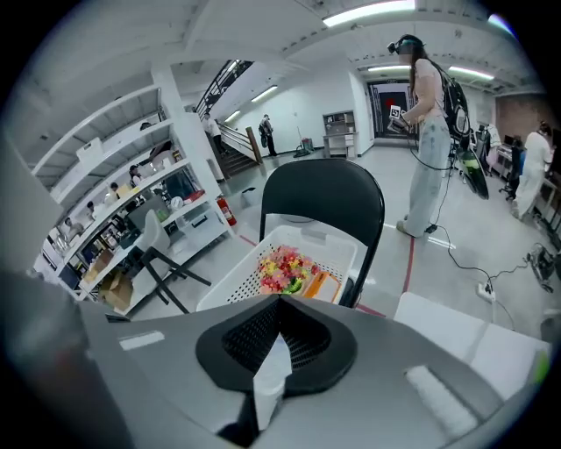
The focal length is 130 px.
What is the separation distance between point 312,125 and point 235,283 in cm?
455.9

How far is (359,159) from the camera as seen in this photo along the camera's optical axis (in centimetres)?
290.9

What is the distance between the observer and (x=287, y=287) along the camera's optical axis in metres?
0.321

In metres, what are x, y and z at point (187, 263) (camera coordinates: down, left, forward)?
(0.435, 1.187, 1.447)

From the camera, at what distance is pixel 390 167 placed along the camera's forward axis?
213.3cm

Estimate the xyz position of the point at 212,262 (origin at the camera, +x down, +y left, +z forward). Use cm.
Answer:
(37.0, 75.6, 134.9)

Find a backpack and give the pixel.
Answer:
[454, 103]

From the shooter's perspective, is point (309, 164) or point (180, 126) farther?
point (180, 126)

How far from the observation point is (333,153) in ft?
11.175

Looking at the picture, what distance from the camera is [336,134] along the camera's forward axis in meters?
2.970

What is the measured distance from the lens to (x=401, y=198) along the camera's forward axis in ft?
4.326

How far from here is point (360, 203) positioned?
0.949ft

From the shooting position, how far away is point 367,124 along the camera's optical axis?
3.110 meters

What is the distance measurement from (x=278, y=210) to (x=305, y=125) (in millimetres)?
4371

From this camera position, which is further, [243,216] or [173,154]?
[243,216]

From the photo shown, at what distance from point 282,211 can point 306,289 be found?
280 mm

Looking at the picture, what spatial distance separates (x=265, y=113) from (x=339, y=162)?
5.452 metres

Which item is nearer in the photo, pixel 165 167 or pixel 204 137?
pixel 165 167
